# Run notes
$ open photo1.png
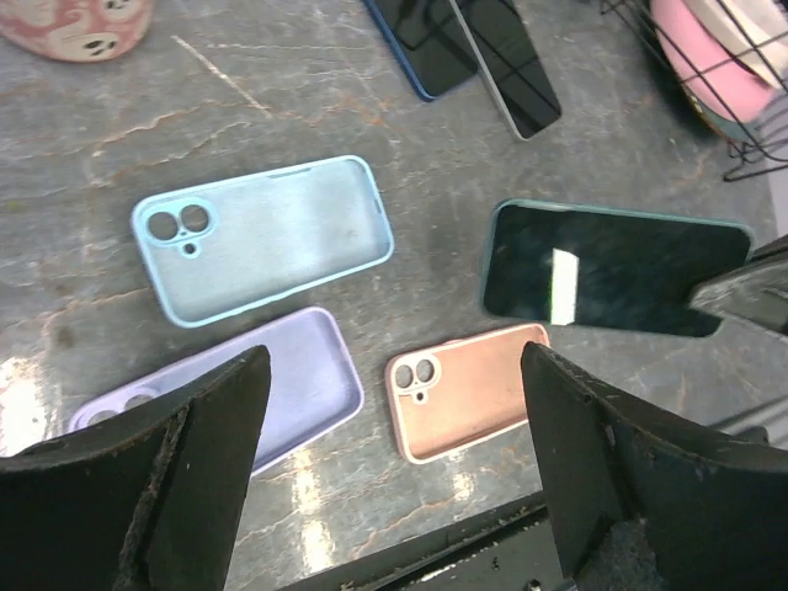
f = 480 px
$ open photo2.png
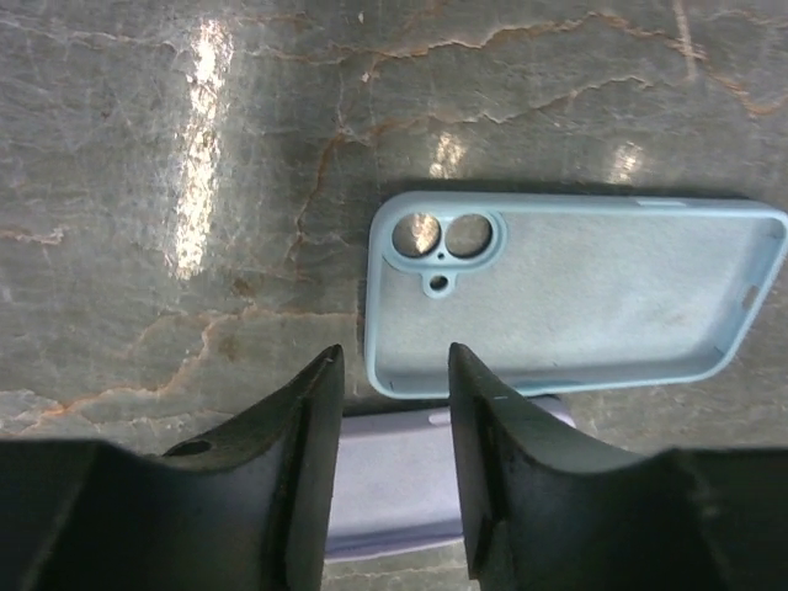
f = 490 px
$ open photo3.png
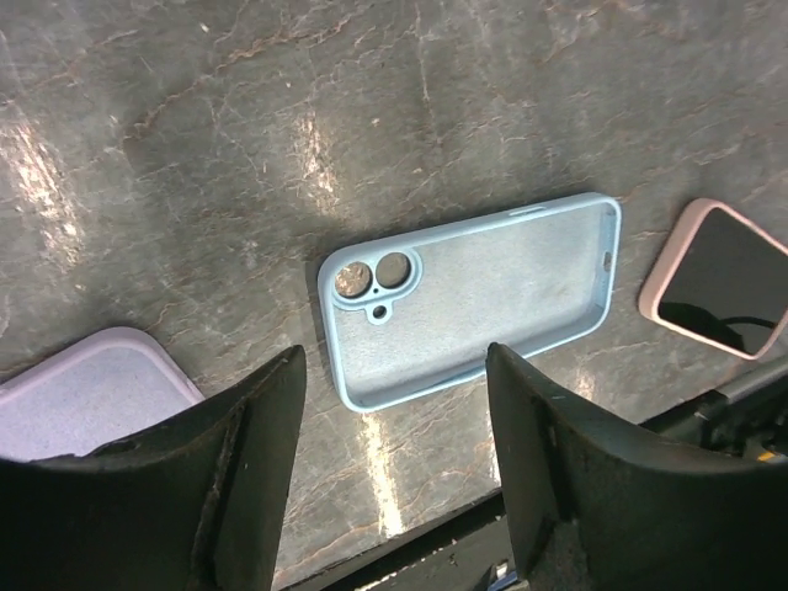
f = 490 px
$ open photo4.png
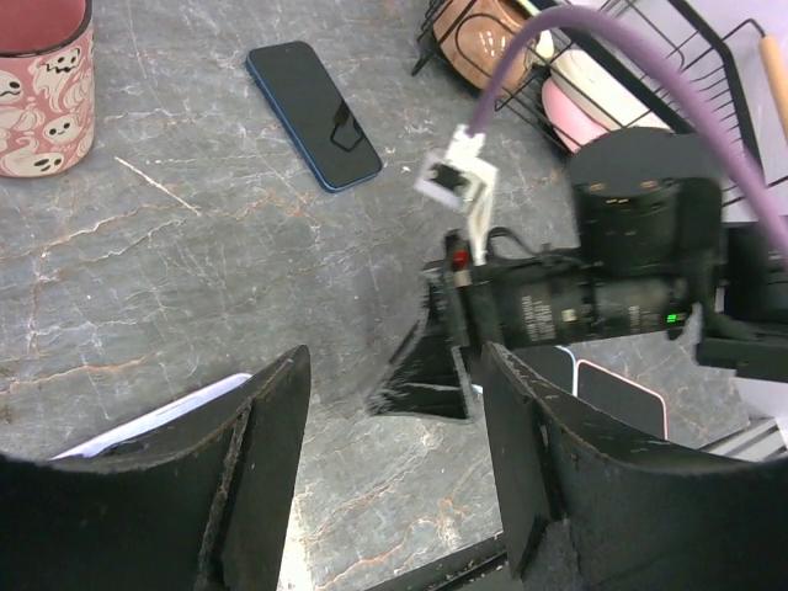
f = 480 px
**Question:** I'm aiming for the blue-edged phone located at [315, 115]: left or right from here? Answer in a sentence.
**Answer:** To reach the blue-edged phone located at [315, 115], the hand has to go left.

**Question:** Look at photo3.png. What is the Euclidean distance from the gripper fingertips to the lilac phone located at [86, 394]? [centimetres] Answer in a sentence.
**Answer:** From the fingertips, the distance to the lilac phone located at [86, 394] comes to 11.0 cm.

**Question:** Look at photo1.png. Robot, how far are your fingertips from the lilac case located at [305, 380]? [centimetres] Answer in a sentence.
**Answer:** The lilac case located at [305, 380] lies roughly 16.5 cm from the fingertips.

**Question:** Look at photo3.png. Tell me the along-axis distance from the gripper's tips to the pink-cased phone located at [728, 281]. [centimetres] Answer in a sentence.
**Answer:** Moving straight along its axis, the tool tip reaches the level of the pink-cased phone located at [728, 281] after 11.6 cm.

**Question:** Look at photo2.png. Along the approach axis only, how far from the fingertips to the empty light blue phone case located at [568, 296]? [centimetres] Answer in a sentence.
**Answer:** The forward distance from the fingertips along the gripper's pointing direction to the empty light blue phone case located at [568, 296] is 3.5 cm.

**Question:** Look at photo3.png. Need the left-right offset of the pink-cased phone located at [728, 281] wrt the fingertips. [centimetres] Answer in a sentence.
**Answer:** The left-right offset of the pink-cased phone located at [728, 281] with respect to the end effector is 20.5 cm to the right.

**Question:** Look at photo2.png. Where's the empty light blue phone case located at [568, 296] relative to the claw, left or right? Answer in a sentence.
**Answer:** Aligning the TCP with the empty light blue phone case located at [568, 296] requires a shift to the right.

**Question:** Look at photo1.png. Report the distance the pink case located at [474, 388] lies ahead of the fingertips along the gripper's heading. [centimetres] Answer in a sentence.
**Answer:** Depth-wise, along the approach, the pink case located at [474, 388] lies in front of the fingers by 10.0 cm.

